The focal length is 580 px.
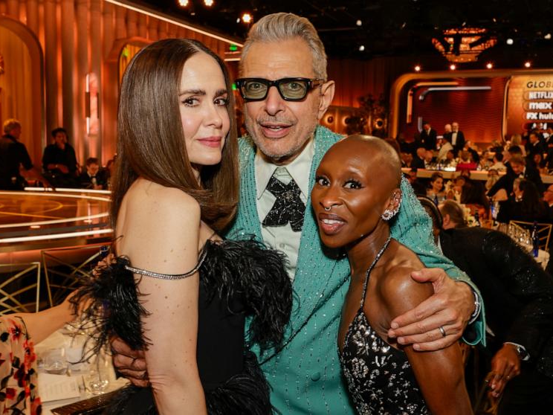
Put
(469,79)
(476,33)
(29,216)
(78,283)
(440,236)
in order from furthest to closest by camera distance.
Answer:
1. (469,79)
2. (476,33)
3. (29,216)
4. (78,283)
5. (440,236)

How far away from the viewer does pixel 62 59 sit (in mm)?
12334

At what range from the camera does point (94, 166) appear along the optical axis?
10457 millimetres

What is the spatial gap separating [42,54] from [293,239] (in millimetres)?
11908

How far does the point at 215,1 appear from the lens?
1163cm

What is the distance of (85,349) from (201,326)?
46.6 inches

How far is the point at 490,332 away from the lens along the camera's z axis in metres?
3.17

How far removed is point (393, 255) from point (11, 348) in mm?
1410

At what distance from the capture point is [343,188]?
1.43 meters

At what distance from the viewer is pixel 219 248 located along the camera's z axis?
1.45 meters

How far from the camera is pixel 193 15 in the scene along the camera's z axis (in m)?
13.6

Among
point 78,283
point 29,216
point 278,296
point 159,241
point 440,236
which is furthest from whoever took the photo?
point 29,216

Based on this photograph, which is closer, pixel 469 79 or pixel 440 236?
pixel 440 236

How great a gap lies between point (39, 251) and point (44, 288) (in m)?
0.41

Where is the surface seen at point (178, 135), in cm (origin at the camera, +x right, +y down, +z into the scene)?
(-23, -17, 139)

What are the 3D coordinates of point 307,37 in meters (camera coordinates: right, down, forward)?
(0.09, -0.51, 1.74)

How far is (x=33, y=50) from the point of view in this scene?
39.5ft

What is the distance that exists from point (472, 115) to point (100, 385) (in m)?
18.5

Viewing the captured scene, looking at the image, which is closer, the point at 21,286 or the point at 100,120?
the point at 21,286

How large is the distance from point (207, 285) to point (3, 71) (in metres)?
12.9

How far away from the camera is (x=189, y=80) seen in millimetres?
1413

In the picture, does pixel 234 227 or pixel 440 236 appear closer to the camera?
pixel 234 227

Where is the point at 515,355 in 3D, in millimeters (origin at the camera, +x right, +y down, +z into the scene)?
(1055, 655, 2567)
